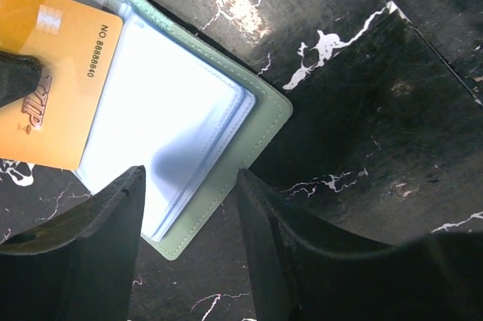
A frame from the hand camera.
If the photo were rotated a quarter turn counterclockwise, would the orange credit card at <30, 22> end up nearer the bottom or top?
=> bottom
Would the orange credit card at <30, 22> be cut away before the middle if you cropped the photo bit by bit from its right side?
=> no
